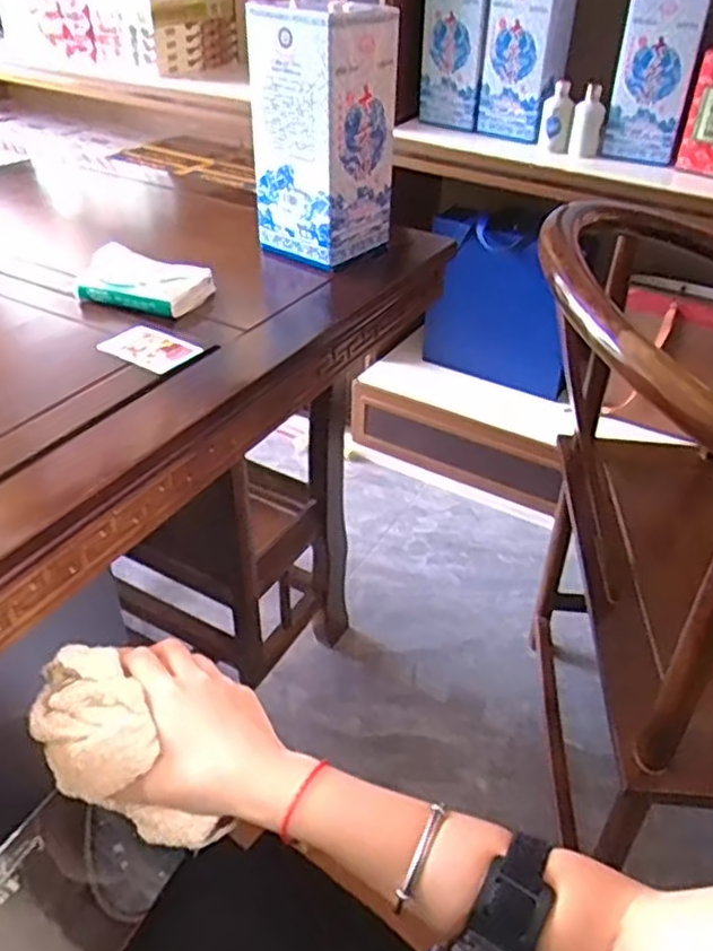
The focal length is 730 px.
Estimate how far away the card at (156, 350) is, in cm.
71.7
